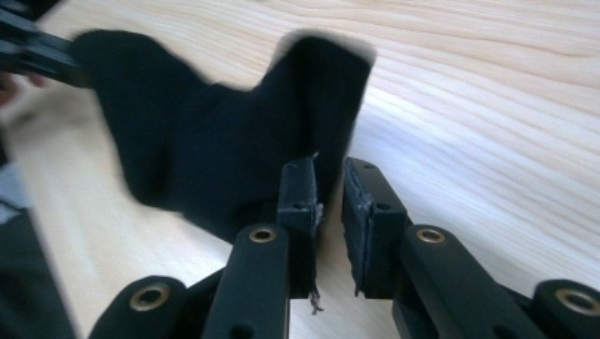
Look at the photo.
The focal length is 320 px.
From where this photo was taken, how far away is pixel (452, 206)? 0.13m
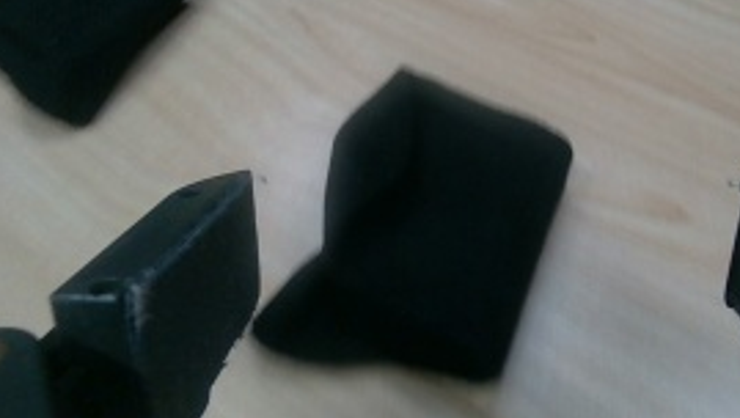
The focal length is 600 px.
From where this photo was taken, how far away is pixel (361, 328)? 0.19m
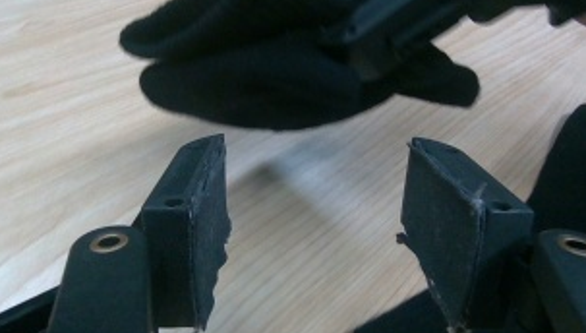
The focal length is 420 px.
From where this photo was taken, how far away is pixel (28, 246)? 0.17m
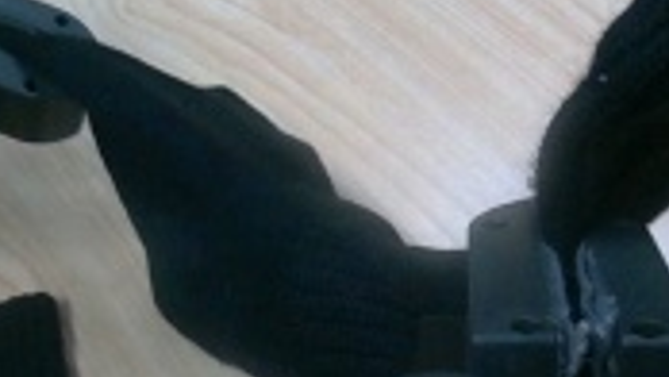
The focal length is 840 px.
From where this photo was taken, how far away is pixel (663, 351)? 0.07m
